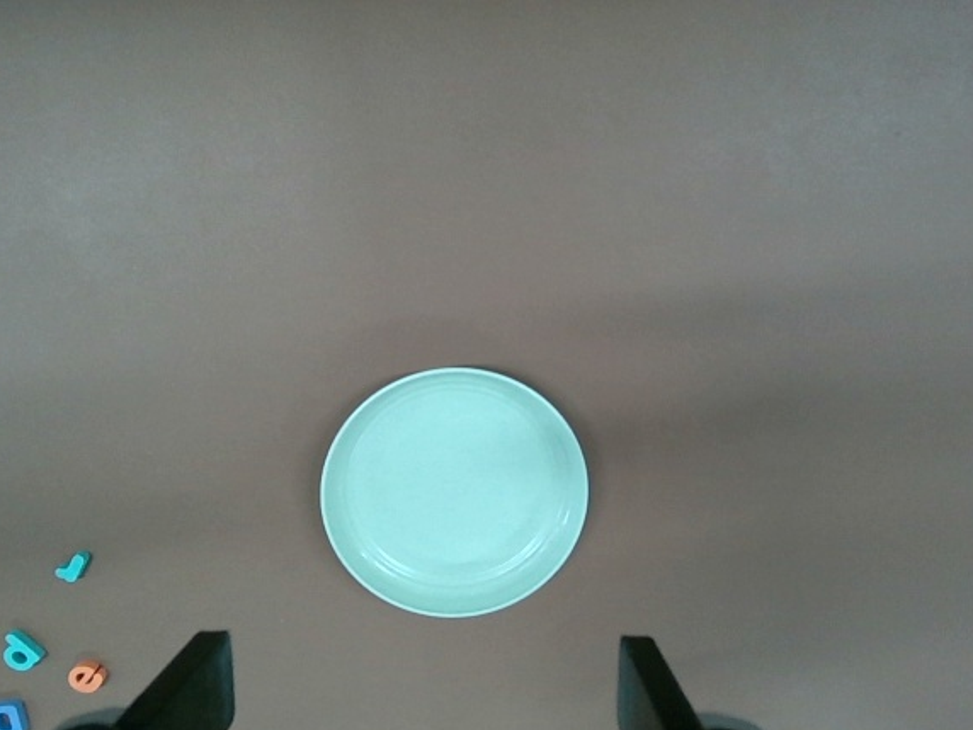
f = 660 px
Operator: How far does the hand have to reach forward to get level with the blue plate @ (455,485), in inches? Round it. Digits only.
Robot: 13
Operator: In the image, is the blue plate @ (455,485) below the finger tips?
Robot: no
